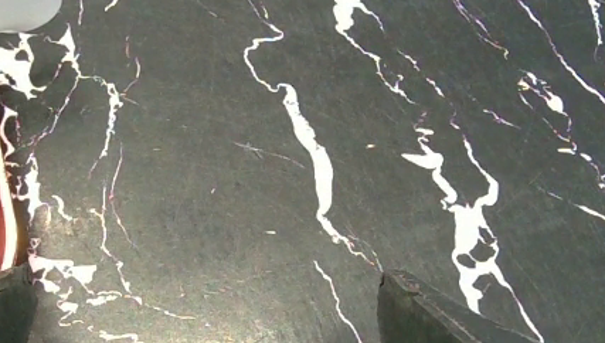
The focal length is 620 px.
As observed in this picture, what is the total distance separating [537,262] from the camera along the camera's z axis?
20.2cm

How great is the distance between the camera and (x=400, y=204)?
0.201m

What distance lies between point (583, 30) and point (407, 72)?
0.255 feet

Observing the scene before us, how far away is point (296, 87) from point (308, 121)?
1.4 centimetres

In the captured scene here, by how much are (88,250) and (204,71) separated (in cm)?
7.3

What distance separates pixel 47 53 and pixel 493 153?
6.07 inches

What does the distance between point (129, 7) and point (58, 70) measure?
0.035m

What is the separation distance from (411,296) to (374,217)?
0.245ft

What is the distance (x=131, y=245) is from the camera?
176 mm

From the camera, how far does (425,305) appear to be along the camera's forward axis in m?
0.116

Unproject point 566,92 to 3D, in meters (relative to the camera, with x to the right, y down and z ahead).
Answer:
(0.095, -0.028, 0.236)

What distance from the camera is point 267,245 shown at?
18.5cm

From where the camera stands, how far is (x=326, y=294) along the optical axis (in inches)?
7.18

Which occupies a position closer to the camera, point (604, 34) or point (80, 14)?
point (80, 14)

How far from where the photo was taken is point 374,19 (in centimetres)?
23.4

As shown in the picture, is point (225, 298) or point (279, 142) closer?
point (225, 298)

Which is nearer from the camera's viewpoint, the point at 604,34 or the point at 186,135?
the point at 186,135

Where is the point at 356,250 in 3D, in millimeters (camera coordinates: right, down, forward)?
(16, 24, 191)

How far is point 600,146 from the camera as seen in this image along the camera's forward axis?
0.228 meters

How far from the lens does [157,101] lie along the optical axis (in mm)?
200

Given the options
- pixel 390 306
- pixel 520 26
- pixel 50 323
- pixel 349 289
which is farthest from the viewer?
pixel 520 26

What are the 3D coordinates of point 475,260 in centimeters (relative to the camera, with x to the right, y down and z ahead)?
(5.3, 2.8, 19.8)

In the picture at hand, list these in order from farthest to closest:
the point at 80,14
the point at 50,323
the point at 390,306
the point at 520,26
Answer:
the point at 520,26 → the point at 80,14 → the point at 50,323 → the point at 390,306
